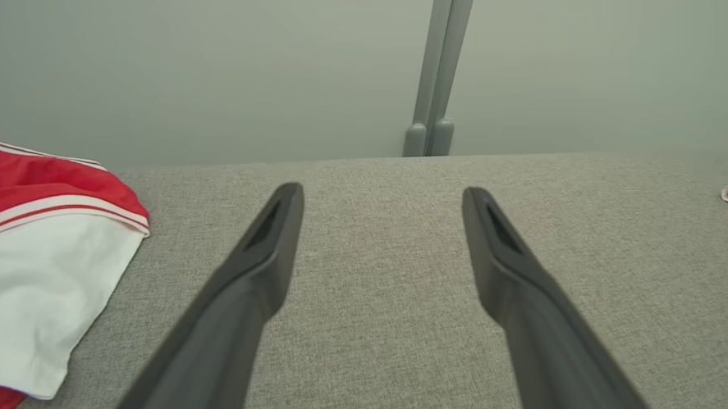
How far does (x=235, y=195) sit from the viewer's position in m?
0.303

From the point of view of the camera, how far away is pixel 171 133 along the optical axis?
21.53 inches

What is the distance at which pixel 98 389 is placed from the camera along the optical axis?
18.4 centimetres

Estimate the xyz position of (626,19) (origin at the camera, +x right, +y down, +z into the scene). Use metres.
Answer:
(0.422, -0.297, 0.608)

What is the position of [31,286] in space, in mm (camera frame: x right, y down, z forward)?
(-162, 40, 194)

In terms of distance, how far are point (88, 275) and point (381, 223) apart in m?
0.177

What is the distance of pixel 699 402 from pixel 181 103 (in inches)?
22.62

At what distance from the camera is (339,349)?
21.0 cm

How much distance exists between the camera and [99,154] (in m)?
0.538

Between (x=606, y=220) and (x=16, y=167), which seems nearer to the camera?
(x=16, y=167)

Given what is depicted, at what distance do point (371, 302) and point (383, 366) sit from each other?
0.039 m

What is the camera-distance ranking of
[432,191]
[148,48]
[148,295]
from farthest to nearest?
1. [148,48]
2. [432,191]
3. [148,295]

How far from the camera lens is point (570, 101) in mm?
692

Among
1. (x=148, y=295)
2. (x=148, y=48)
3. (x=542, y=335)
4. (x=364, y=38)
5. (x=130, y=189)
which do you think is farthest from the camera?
(x=364, y=38)

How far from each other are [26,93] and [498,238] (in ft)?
1.983

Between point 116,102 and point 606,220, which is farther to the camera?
point 116,102

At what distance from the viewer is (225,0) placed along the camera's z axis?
456 mm

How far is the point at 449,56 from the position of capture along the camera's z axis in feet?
1.970

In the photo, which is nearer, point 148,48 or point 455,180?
point 455,180

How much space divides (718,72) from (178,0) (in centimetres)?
91.7

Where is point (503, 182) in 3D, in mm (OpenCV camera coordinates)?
(122, -19, 350)

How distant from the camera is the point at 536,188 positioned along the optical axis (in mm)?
346

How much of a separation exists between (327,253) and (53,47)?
44.2cm
